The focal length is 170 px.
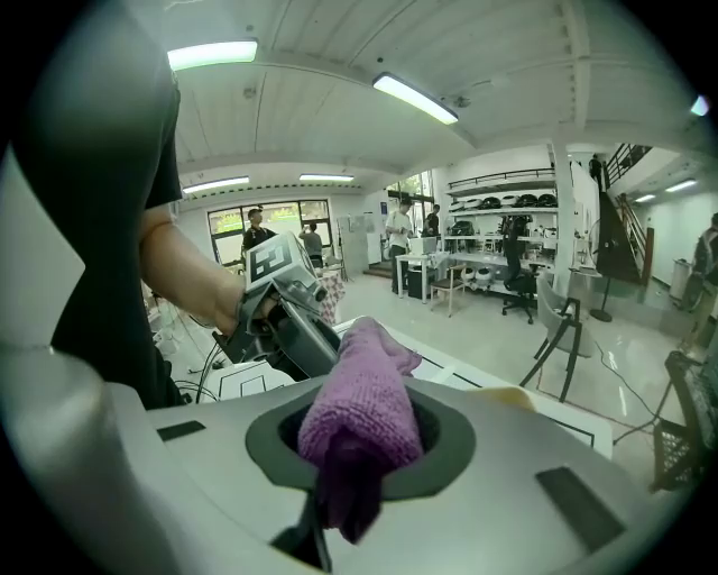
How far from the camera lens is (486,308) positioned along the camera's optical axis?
91.58 inches

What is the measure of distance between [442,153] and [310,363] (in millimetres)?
4516

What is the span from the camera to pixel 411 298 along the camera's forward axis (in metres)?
3.175

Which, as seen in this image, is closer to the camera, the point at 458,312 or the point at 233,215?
the point at 458,312

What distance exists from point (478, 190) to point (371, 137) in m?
2.133

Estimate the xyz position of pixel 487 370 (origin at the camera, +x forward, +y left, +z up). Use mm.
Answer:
(1267, -1128, -720)

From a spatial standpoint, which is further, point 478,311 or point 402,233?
point 402,233

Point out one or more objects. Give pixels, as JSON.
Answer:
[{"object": "cloth", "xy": [361, 411]}]

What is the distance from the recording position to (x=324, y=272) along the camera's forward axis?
2.282m

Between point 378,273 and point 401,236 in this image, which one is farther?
point 378,273

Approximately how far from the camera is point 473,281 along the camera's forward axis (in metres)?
2.943

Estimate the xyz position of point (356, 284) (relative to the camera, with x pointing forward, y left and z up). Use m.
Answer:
(4.539, 0.203, 0.172)

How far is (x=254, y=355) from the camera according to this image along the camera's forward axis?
163mm

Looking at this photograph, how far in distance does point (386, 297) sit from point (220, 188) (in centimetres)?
482.0

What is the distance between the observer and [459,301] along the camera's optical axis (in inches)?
107.03

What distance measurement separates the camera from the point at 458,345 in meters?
1.683

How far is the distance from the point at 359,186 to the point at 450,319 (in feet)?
17.335

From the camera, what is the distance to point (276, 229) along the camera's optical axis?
4.677m
